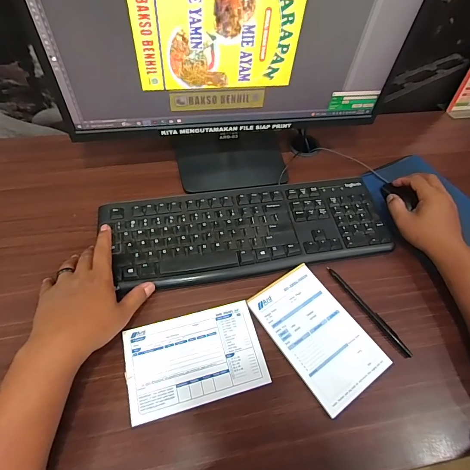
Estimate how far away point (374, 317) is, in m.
0.435
